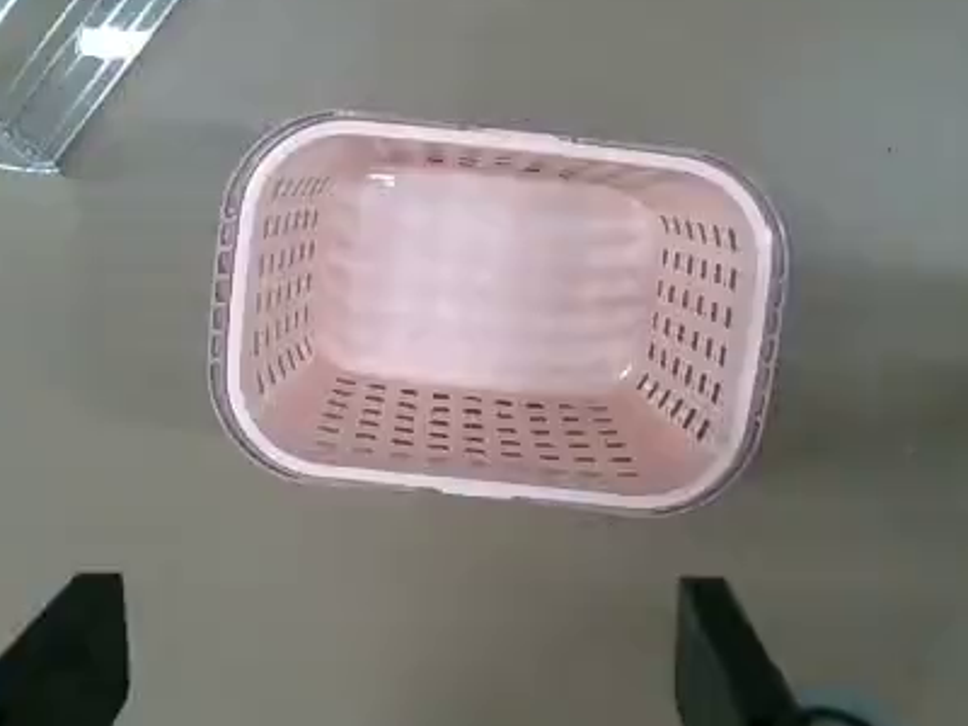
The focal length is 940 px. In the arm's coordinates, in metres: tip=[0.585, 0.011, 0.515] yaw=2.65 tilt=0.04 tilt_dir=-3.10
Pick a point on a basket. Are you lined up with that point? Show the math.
Basket: at (502, 143)
Where the gripper would land: (429, 283)
Error right in the picture ≈ 0.040 m
Error up in the picture ≈ 0.089 m
Picture right, in the arm's axes = (cos(yaw), sin(yaw)) = (cos(2.65), sin(2.65)) = (-0.882, 0.472)
Picture up, in the arm's axes = (-sin(yaw), cos(yaw)) = (-0.472, -0.882)
Move = error right × picture right + error up × picture up = 0.040 × (-0.882, 0.472) + 0.089 × (-0.472, -0.882) = (-0.077, -0.060) m
New position = tip + move = (0.585, 0.011) + (-0.077, -0.060) = (0.508, -0.049) m
Length of the move = √((-0.077)² + (-0.060)²) = 0.098 m
Lined up (within 0.02 m)? 0.098 ≥ 0.02, so no
